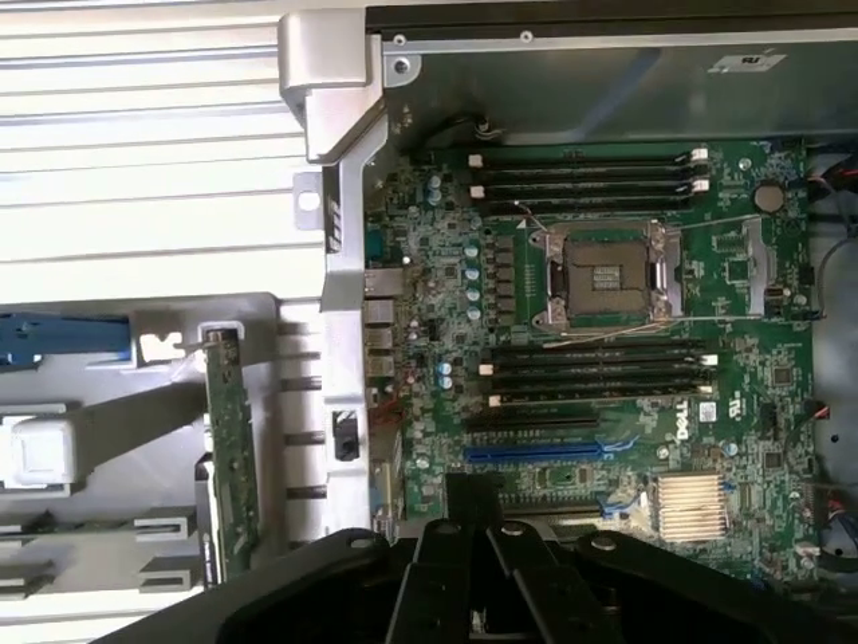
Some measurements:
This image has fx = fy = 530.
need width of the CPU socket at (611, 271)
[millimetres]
83mm

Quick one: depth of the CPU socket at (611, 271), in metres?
0.355m

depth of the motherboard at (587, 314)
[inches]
13.9in

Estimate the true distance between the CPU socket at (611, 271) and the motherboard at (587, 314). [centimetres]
3.4cm

